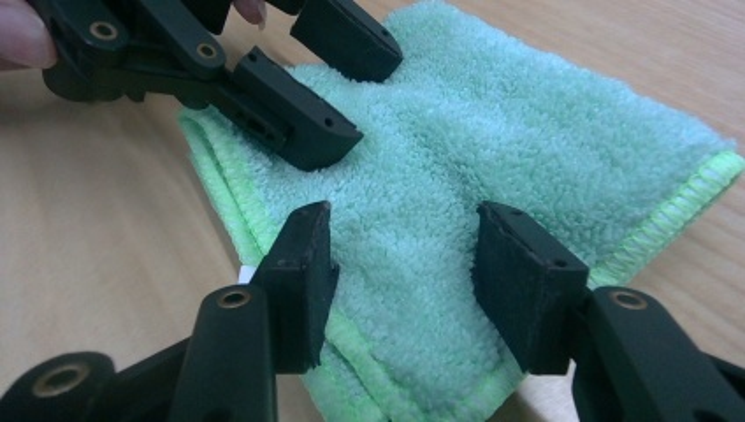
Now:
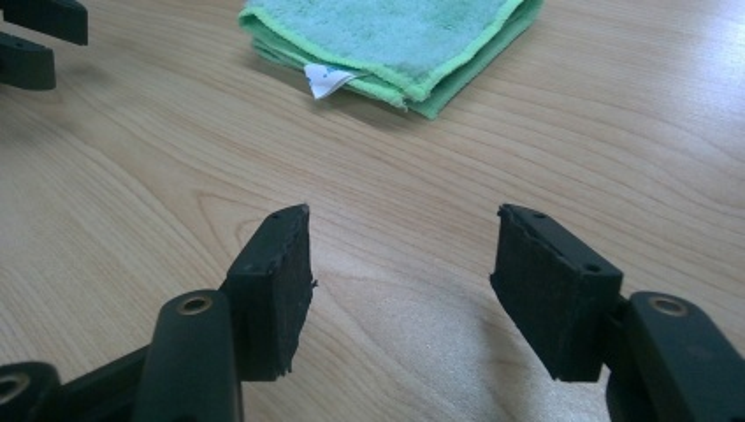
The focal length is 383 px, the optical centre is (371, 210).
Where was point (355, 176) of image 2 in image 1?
hidden
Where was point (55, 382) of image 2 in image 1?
on the gripper
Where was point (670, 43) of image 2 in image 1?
out of view
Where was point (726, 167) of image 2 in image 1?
out of view
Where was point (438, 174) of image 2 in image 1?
hidden
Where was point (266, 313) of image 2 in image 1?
on the gripper
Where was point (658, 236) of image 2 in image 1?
out of view
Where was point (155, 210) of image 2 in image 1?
hidden
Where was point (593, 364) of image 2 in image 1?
on the gripper
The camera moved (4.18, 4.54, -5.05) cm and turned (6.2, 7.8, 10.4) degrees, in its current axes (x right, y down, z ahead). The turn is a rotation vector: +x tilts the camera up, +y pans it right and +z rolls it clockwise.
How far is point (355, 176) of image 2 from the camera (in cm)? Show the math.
Match in image 1: hidden, so can't triangulate
Depth ≈ 15.9 cm
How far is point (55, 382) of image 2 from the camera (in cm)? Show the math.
Match in image 1: it moves with the camera, so can't triangulate
Depth ≈ 5.2 cm
